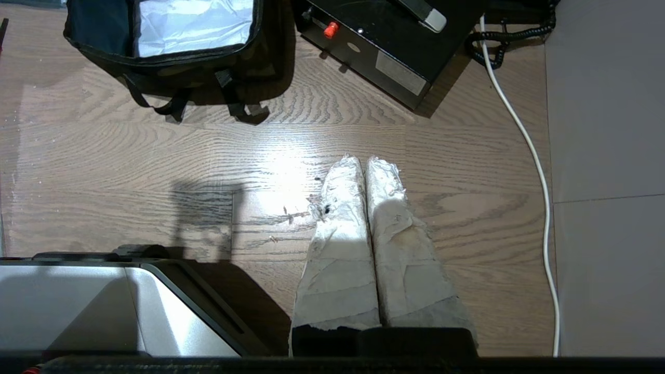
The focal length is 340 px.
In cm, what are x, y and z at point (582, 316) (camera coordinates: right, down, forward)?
(42.1, 21.2, 56.1)

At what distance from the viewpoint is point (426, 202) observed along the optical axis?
2.057 ft

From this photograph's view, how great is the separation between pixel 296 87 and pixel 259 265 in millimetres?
349

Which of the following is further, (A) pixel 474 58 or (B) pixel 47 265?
(A) pixel 474 58

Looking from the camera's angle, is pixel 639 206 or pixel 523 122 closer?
pixel 639 206

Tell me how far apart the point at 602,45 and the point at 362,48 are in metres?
0.37

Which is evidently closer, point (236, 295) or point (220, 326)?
point (220, 326)

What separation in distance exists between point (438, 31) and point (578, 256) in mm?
444

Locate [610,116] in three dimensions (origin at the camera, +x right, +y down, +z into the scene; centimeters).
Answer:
(41.8, -11.3, 49.9)

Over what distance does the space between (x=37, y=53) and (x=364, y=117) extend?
2.196ft

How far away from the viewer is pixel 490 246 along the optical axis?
2.029 ft

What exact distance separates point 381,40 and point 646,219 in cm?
44.4

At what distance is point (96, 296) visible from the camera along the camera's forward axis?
15.53 inches

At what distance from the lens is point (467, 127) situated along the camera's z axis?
0.64m

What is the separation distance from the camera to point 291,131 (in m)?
0.65

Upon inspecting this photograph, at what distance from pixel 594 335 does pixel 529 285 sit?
11.4 cm

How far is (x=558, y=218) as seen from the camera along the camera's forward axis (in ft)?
2.03

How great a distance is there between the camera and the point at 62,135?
0.65 meters

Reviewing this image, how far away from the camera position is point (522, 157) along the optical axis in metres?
0.63

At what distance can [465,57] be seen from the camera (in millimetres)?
655
